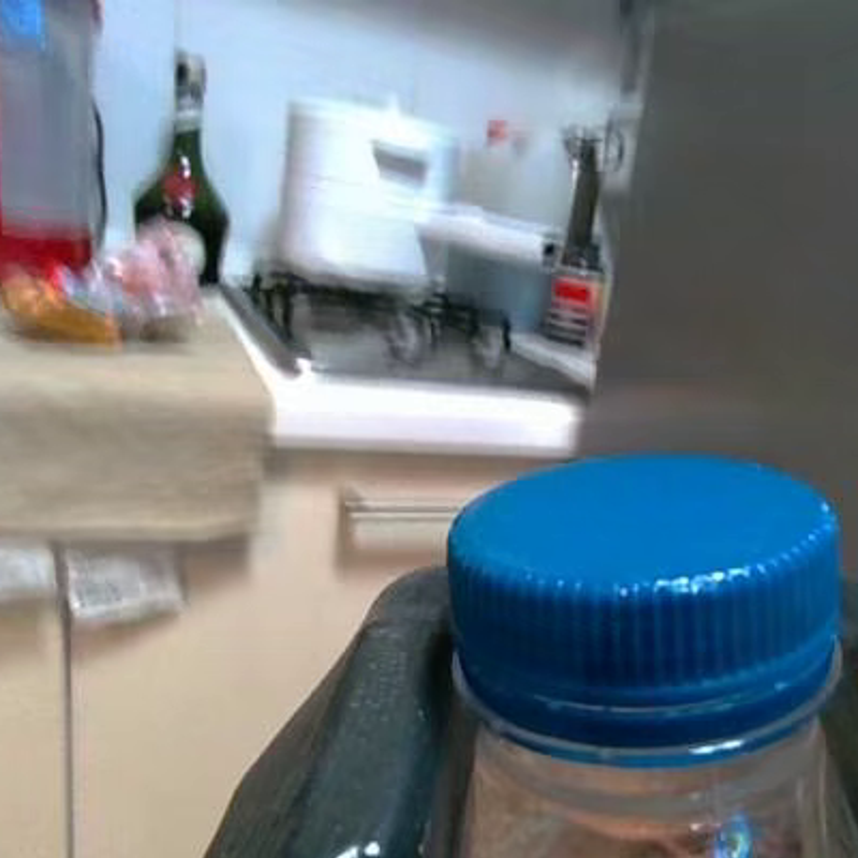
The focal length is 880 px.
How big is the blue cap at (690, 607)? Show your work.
Physical size: about 3.0 cm
Edges: (453, 617), (836, 601)
Size in the image = sqrt((836 - 453)^2 + (617 - 601)^2) = 383 px
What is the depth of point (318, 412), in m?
0.63
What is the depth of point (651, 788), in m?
0.07
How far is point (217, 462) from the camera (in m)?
0.59
